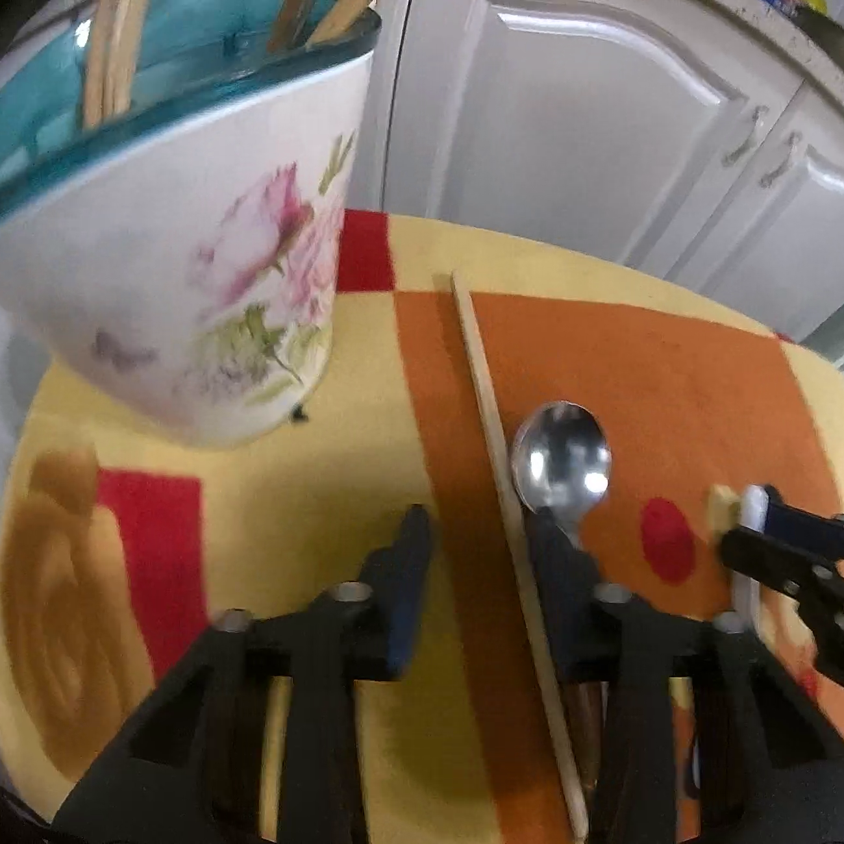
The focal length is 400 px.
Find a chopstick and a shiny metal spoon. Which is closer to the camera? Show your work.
Chopstick: at (468, 321), depth ≈ 16.0 cm
Shiny metal spoon: at (561, 452), depth ≈ 12.5 cm
Compare the depths: 12.5 < 16.0
Answer: shiny metal spoon
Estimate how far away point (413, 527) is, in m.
0.109
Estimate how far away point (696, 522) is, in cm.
14.9
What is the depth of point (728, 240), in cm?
47.3
